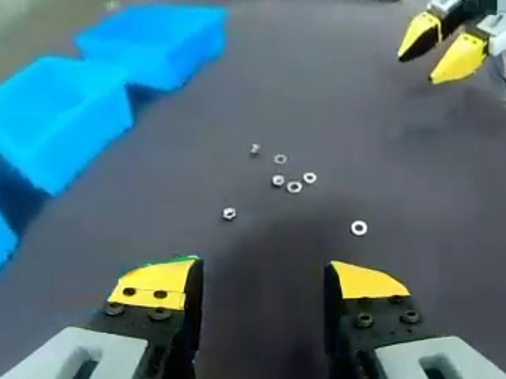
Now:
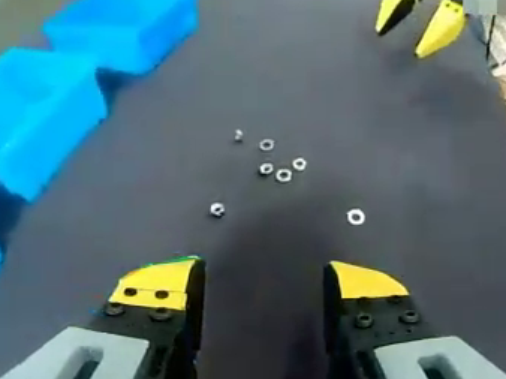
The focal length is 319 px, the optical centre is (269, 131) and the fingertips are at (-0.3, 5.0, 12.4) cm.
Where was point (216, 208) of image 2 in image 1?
[228, 213]
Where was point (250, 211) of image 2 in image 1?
[260, 218]
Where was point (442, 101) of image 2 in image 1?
[455, 129]
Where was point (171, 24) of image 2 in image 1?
[199, 46]
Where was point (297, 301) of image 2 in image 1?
[299, 305]
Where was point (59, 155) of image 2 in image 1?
[84, 156]
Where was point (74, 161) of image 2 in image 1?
[97, 164]
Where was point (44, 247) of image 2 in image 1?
[61, 239]
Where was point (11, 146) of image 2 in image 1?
[39, 143]
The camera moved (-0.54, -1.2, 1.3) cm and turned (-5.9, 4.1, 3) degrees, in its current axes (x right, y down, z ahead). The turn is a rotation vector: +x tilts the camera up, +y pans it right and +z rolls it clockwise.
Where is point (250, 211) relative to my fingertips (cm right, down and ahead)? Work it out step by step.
In image 1: (260, 218)
Lens distortion: small
Corrected for the turn = (260, 218) rotated by (5.9, -4.1, -3) degrees = (241, 185)
Parallax in y = 185 - 211 = -26 px
Pixels from centre = 185 - 131 = 54 px
Depth = (focal length * move down - pixels from centre * move ahead) / parallax = (319 * (-1.2) - 54 * 1.3) / (-26) = (-382.8 - 70.2) / (-26) = -453 / (-26) = 17.4 cm
Right of the camera = (x - centre x) * depth / focal length = (250 - 269) * 17.4 / 319 = -1.0 cm
Down from the camera = (y - centre y) * depth / focal length = (211 - 131) * 17.4 / 319 = 4.4 cm
Offset = (right, down, depth) - fingertips = (-1.0, 4.4, 17.4) - (-0.3, 5.0, 12.4) = (-0.7, -0.6, 5.0) cm
Between the fingers? no
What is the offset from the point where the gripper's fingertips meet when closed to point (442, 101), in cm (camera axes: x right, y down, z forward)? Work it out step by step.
In image 1: (455, 129)
Lens distortion: too large to triangulate
Estimated depth: about 25.1 cm
Right of the camera: about 15.3 cm
Down from the camera: about -2.6 cm
Offset = (right, down, depth) - fingertips = (15.3, -2.6, 25.1) - (-0.3, 5.0, 12.4) = (15.6, -7.6, 12.7) cm
Between the fingers? no
